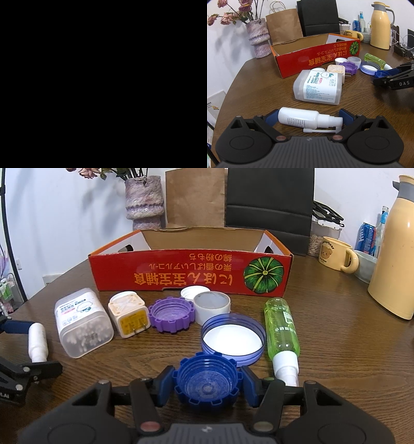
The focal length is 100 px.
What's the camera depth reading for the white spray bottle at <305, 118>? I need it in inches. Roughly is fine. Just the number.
5
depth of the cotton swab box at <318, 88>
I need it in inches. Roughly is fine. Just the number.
6
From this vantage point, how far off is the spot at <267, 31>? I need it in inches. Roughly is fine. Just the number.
19
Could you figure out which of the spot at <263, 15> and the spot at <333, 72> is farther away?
spot at <263, 15>
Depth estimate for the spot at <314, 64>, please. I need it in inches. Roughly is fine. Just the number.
12
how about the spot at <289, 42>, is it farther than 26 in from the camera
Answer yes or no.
no
